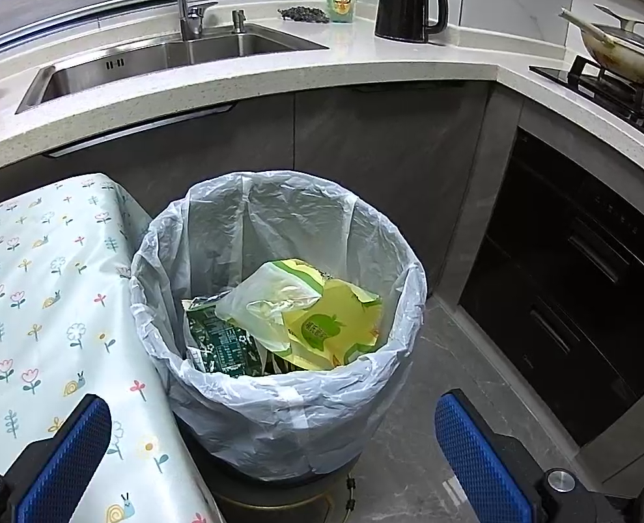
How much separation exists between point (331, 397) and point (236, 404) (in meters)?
0.060

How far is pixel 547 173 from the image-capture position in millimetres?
788

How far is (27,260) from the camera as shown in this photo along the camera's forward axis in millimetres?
320

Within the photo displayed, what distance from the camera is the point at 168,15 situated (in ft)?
2.885

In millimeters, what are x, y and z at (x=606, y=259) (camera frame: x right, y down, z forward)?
(612, -14, 708)

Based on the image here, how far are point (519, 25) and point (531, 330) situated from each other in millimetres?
854

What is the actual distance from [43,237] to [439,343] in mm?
1095

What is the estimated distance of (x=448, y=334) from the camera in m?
1.212

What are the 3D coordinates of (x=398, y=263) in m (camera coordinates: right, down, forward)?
(0.069, 0.001, 0.363)

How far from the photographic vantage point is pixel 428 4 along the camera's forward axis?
811mm

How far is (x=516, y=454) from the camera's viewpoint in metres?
0.080

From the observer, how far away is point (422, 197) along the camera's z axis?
0.952m

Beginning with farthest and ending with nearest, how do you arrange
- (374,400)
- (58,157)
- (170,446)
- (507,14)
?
(507,14)
(58,157)
(374,400)
(170,446)

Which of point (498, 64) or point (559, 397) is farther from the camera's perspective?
point (559, 397)

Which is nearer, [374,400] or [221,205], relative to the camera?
[374,400]

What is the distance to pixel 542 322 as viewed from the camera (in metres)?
0.921

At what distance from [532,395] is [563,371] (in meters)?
0.152
